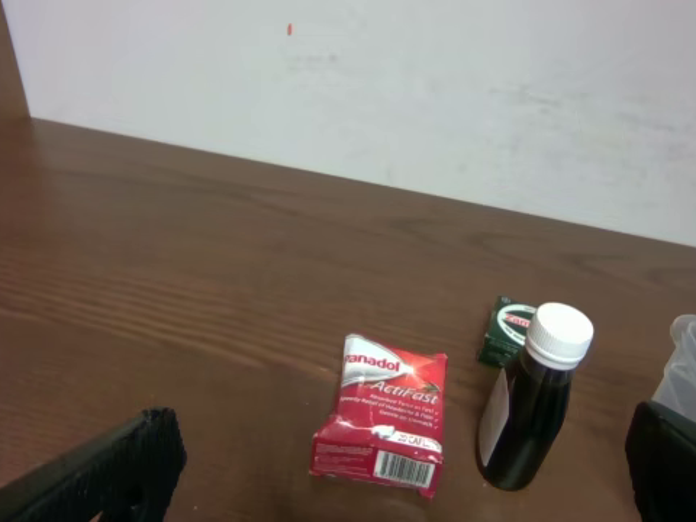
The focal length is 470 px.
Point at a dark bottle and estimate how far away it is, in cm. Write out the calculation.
Position in the image: (527, 405)
Edges: (496, 382), (566, 410)
Span in pixels = √((566 − 496)² + (410 − 382)²) = 75 px
Actual span ≈ 4.0 cm
Distance = focal length × actual span / span in pixels = 470 × 4.0 / 75 = 25.1 cm
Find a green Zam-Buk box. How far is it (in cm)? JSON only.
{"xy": [511, 316], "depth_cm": 37.3}
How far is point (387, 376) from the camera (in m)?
0.284
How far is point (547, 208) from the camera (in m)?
0.610
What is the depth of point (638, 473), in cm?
9.2
